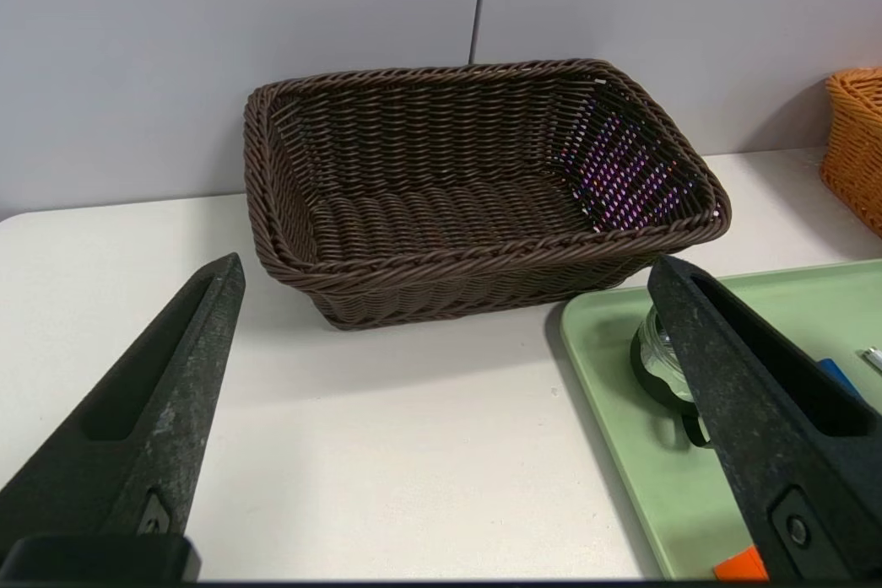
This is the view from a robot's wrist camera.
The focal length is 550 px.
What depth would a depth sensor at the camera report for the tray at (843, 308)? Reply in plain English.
By my estimate, the tray at (843, 308) is 410 millimetres from the camera.
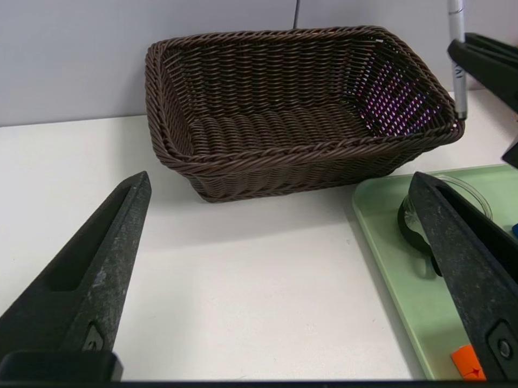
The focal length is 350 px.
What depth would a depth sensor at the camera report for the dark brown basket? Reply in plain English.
By my estimate, the dark brown basket is 467 millimetres from the camera.
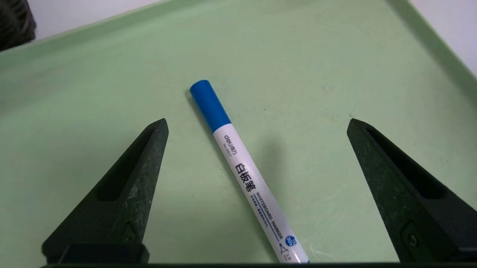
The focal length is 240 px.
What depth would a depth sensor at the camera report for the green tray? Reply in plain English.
By my estimate, the green tray is 201 millimetres from the camera.
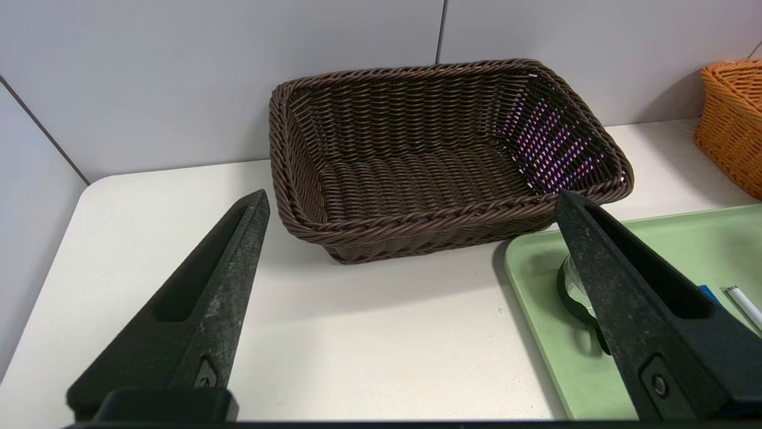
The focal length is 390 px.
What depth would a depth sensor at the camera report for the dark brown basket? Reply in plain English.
By my estimate, the dark brown basket is 456 millimetres from the camera.
